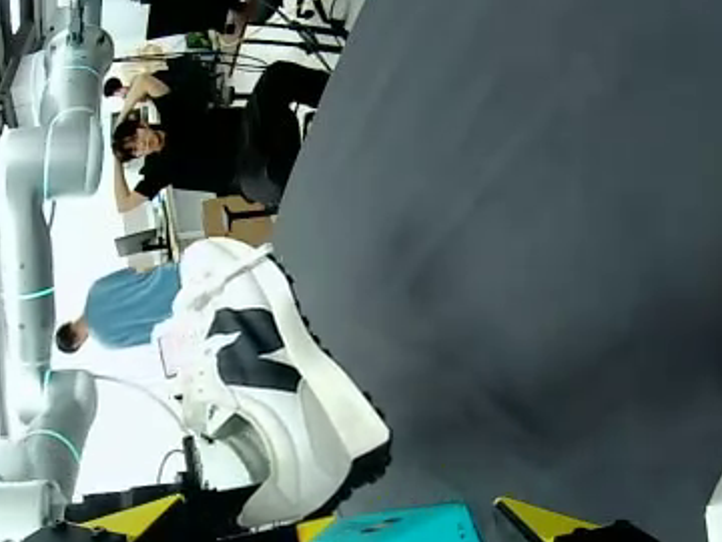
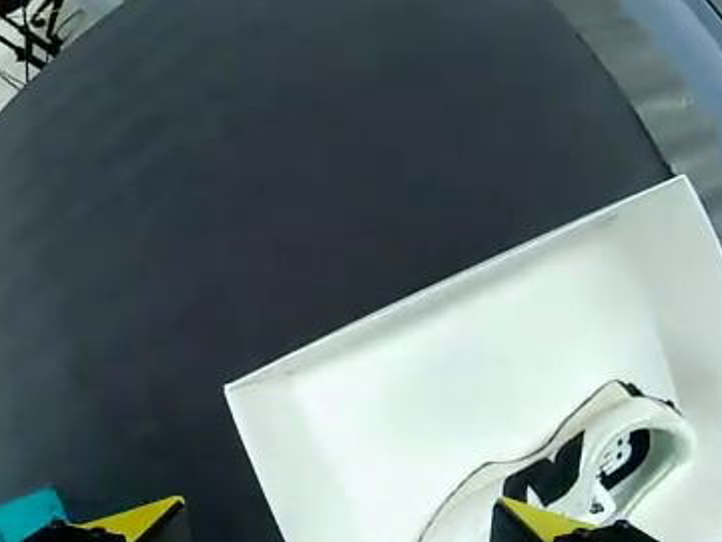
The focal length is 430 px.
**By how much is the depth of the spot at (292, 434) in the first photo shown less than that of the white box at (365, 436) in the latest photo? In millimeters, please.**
103 mm

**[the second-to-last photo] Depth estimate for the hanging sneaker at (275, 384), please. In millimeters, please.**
About 300 mm

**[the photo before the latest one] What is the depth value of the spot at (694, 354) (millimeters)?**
About 247 mm

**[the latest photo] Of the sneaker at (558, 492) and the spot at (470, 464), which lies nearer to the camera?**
The sneaker at (558, 492)

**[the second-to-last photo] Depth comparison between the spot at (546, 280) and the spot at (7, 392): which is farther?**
The spot at (7, 392)

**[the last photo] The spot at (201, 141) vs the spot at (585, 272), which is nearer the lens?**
The spot at (585, 272)

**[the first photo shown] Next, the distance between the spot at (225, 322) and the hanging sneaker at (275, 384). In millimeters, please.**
About 73 mm

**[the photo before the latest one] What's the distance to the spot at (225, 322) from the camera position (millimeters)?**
About 335 mm

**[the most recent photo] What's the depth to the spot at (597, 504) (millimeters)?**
About 271 mm

